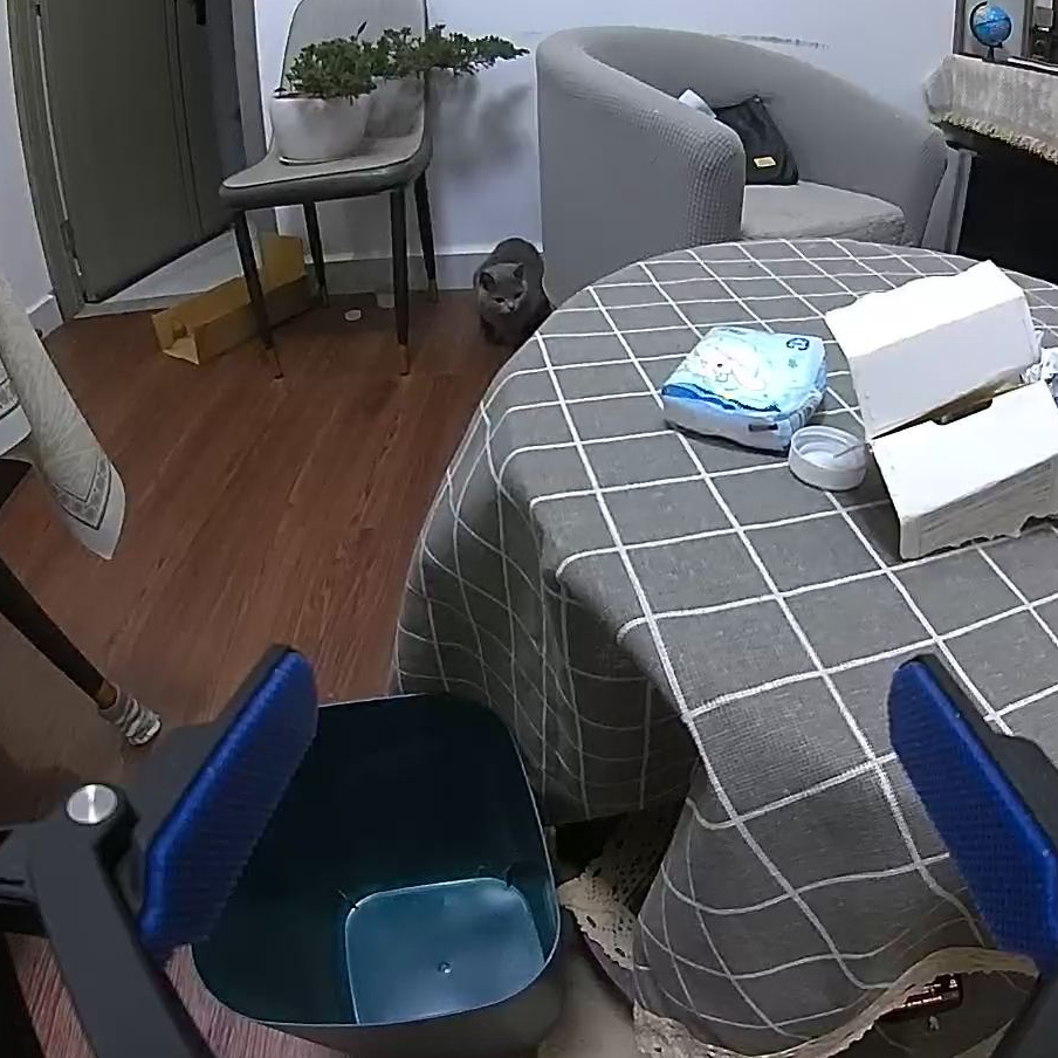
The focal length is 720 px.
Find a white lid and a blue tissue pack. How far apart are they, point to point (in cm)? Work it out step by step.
White lid: at (828, 457), depth ≈ 26.1 cm
Blue tissue pack: at (749, 380), depth ≈ 29.8 cm
Difference across the image ≈ 3.9 cm
Depth difference = 29.8 − 26.1 = 3.7 cm
Total distance = √(difference across the image² + depth difference²) = √(3.9² + 3.7²) = 5.4 cm
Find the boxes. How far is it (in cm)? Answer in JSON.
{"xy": [970, 462], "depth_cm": 21.6}
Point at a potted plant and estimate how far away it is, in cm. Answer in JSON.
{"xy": [339, 146], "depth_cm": 131.8}
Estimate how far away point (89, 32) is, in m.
1.587
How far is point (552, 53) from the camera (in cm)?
115.2
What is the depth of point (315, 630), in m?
0.864
